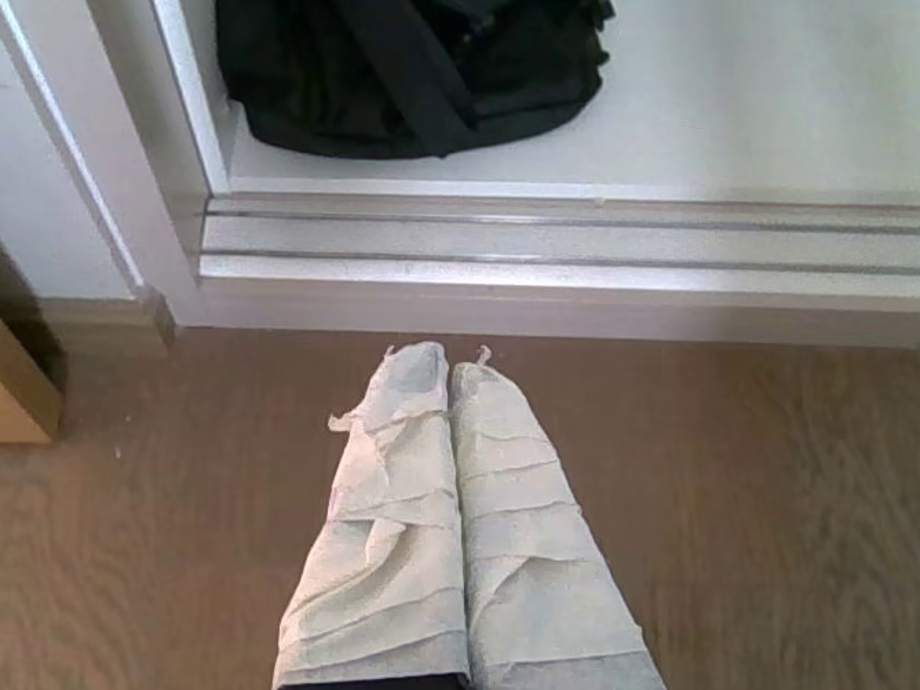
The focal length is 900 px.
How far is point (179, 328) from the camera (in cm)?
82.9
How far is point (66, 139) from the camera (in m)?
0.597
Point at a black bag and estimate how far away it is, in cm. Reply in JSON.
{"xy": [411, 18], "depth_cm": 70.5}
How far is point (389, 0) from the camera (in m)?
0.704
